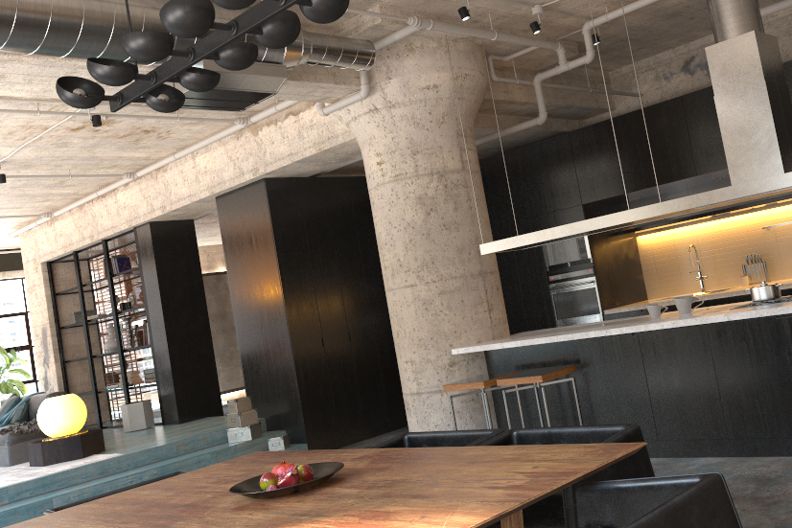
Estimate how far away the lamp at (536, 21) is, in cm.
752.0
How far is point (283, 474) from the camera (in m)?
3.238
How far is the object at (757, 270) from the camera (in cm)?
929.0
